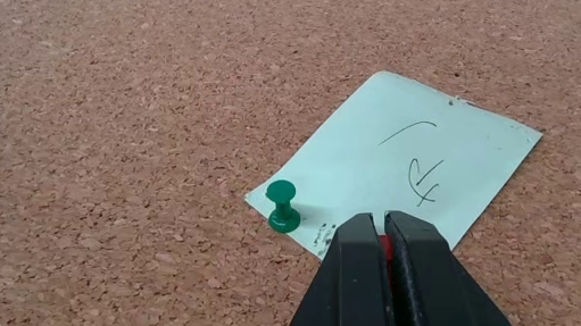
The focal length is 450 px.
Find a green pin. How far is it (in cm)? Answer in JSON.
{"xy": [280, 205], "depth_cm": 10.4}
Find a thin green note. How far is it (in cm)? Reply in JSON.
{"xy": [404, 167], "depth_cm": 12.1}
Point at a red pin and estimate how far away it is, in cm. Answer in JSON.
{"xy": [384, 244], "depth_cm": 9.0}
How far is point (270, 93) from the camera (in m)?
0.145
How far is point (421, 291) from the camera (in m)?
0.071
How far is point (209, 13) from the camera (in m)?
0.180
